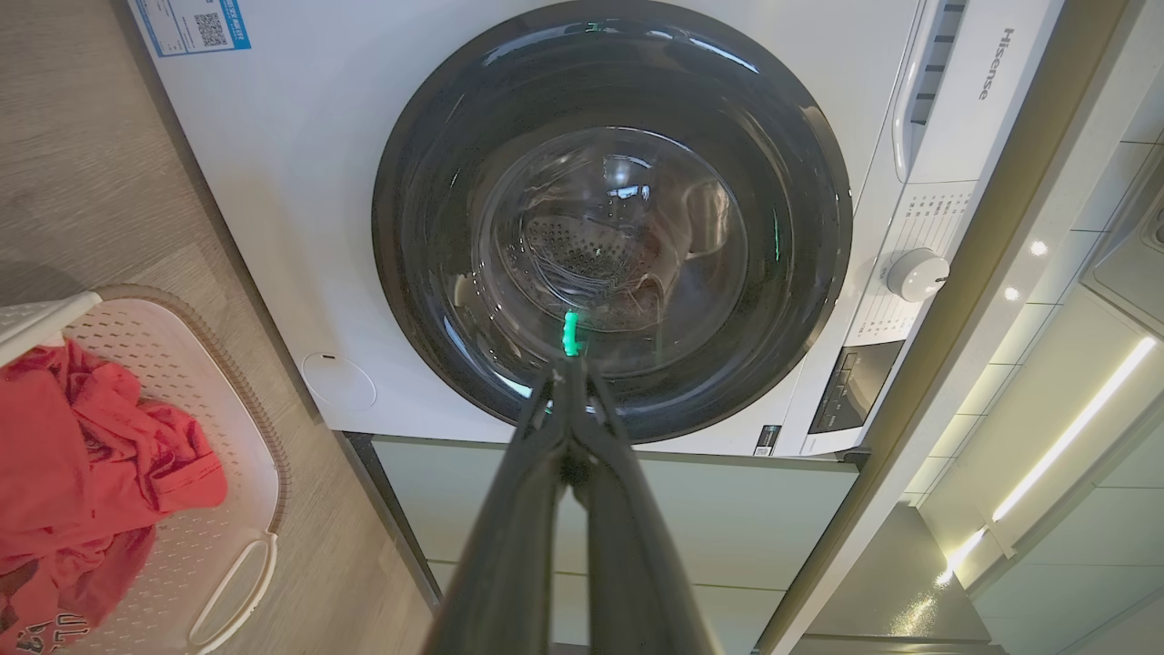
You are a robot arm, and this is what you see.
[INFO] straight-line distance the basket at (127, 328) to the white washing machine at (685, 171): 0.499 m
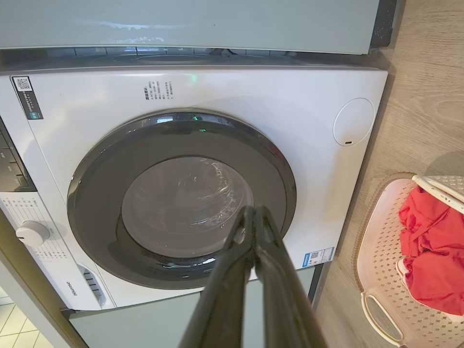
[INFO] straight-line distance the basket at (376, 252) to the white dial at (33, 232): 0.705 m
